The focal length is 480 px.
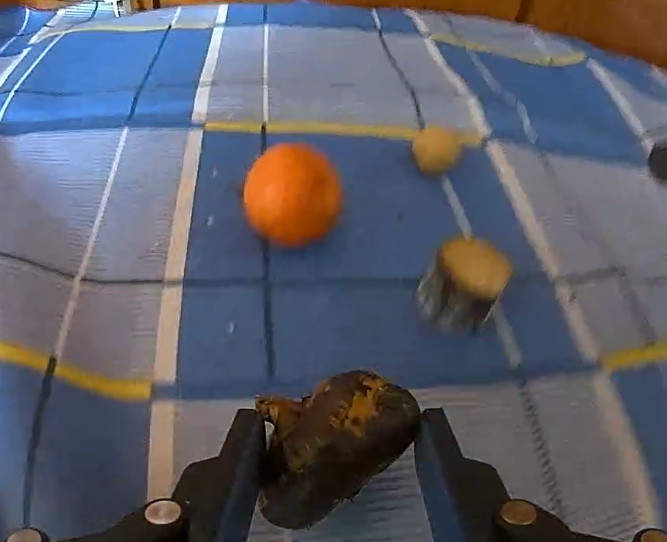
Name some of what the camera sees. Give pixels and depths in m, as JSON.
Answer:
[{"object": "small round tan fruit", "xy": [435, 149], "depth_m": 0.241}]

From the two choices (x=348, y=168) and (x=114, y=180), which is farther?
(x=348, y=168)

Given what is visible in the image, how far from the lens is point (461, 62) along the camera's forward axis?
1.151 feet

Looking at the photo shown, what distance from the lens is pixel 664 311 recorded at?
0.205m

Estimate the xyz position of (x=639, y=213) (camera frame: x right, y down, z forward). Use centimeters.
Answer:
(19.6, -3.9, 25.9)

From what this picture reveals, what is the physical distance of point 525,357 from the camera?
0.179m

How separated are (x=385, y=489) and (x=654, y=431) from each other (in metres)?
0.121

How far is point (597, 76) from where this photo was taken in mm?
372

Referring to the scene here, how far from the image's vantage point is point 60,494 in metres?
0.106

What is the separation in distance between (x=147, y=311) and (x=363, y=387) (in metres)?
0.099

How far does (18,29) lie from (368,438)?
487 mm

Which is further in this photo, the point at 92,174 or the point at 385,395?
the point at 92,174

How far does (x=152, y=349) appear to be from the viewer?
161mm

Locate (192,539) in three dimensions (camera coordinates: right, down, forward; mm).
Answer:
(-24, 45, 68)

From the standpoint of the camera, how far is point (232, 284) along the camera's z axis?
0.610ft

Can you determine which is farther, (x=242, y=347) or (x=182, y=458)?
(x=242, y=347)

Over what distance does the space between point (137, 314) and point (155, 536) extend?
0.117 metres

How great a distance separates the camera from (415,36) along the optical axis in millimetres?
370
